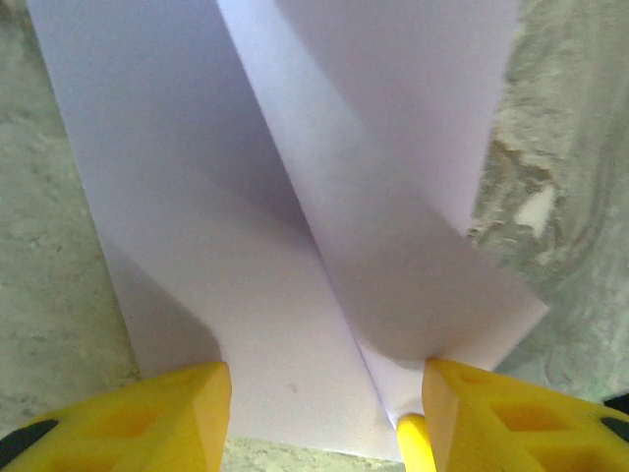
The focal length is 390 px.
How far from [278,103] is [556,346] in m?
0.204

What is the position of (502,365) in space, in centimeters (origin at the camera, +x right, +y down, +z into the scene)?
(8.7, 6.1, 18.1)

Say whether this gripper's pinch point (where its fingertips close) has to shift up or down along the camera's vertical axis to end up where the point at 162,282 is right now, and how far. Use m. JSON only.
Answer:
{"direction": "up", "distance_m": 0.025}

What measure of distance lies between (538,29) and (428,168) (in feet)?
0.152

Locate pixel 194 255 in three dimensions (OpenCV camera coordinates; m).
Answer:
(-0.026, 0.004, 0.080)

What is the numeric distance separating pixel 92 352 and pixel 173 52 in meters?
0.062

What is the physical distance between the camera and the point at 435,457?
0.275 ft

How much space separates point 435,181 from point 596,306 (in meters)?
0.163

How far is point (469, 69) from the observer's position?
0.092m

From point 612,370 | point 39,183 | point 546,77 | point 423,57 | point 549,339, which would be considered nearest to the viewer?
point 39,183

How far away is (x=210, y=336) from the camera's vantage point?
0.297 ft

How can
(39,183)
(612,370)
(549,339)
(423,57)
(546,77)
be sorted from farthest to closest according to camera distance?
(612,370), (549,339), (546,77), (423,57), (39,183)

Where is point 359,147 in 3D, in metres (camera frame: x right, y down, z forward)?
(0.009, -0.020, 0.086)

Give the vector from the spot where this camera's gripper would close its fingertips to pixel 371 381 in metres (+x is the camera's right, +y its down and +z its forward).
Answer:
(0.016, 0.013, 0.036)

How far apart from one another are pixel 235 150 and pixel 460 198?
0.068 metres

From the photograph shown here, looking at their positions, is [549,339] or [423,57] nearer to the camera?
[423,57]

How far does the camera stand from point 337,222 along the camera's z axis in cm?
9.2

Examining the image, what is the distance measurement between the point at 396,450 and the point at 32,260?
0.154 meters

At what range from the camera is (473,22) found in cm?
8.7

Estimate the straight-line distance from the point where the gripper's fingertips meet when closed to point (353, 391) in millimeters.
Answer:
39

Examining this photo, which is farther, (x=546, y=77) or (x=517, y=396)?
(x=546, y=77)

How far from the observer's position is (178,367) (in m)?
0.090

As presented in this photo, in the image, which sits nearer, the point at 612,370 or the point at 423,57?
the point at 423,57

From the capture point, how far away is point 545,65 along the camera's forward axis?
0.106 meters

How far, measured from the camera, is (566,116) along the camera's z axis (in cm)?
12.0

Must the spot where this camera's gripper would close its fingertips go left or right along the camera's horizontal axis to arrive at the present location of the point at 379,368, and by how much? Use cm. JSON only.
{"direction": "right", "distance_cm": 1.8}

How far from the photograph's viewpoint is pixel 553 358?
8.18 inches
